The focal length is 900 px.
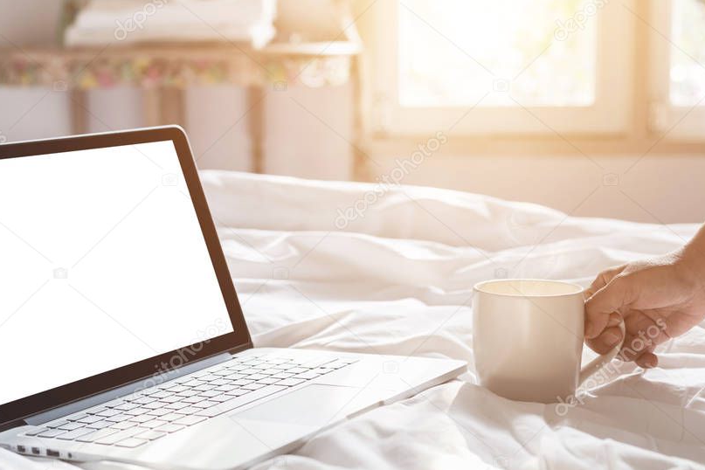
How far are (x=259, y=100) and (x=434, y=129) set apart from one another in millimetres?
476

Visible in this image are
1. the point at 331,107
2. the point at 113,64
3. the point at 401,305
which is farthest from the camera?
the point at 331,107

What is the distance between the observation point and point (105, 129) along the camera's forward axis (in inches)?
95.5

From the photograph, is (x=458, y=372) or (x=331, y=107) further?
(x=331, y=107)

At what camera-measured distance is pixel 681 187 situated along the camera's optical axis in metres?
2.35

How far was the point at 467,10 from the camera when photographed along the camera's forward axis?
93.0 inches

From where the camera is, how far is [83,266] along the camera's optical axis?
0.71 meters

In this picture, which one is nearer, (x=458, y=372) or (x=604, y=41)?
(x=458, y=372)

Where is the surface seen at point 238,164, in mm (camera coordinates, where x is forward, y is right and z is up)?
(2493, -315, 195)

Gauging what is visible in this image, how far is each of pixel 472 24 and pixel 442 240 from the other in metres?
1.34

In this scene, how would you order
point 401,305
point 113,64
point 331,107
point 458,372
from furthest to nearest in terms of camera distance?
1. point 331,107
2. point 113,64
3. point 401,305
4. point 458,372

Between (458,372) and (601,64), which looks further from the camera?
(601,64)

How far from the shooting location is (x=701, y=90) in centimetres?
232

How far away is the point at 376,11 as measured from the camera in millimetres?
2388

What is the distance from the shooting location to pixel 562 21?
2346 mm

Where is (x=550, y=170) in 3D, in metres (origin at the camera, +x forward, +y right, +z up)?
(2.39, 0.53, 0.17)

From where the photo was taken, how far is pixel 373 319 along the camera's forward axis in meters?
0.87

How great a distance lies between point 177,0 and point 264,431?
64.9 inches

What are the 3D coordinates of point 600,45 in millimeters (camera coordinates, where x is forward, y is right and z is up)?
(2324, 640, 488)

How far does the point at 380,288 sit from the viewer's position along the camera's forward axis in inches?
40.1

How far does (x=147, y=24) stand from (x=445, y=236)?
3.87ft

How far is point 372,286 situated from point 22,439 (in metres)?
0.51

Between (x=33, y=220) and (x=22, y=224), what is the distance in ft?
0.04
